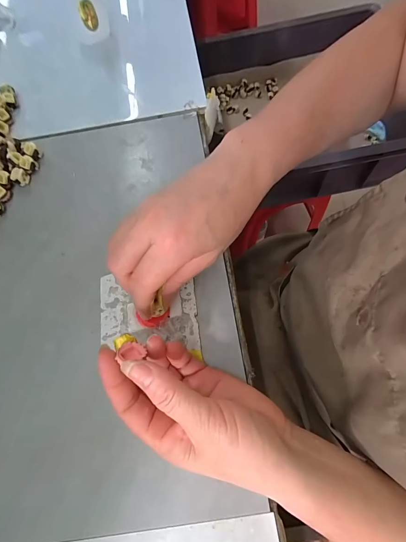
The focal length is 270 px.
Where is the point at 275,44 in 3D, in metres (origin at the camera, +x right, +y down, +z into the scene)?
(0.177, -0.526, 0.741)

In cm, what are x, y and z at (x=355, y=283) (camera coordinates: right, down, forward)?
(12.4, 1.5, 21.6)

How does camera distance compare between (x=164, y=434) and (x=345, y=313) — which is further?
(x=345, y=313)

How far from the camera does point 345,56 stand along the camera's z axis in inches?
9.46

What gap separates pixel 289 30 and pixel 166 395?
0.88 metres

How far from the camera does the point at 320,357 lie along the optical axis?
0.26 m

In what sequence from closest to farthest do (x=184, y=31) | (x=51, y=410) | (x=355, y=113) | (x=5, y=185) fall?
(x=51, y=410) < (x=355, y=113) < (x=5, y=185) < (x=184, y=31)

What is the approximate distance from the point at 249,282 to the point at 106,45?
35.9cm

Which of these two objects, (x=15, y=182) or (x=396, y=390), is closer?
(x=396, y=390)

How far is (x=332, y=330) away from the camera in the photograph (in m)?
0.24

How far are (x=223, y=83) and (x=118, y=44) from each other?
1.612 feet

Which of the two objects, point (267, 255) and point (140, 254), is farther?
point (267, 255)

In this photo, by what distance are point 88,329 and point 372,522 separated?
26.7 cm

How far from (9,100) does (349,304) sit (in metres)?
0.43

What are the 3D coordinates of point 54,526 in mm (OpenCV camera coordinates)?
(-115, 201, 179)

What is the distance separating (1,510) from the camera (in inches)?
7.26

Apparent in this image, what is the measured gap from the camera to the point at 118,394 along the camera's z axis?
0.17 m

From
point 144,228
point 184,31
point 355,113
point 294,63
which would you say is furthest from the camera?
point 294,63

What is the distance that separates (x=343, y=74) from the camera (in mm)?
235

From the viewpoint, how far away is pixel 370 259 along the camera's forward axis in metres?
0.20

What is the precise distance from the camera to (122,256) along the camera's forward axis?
196 millimetres

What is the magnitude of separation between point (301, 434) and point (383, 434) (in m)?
0.05

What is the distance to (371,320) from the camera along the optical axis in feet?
0.60
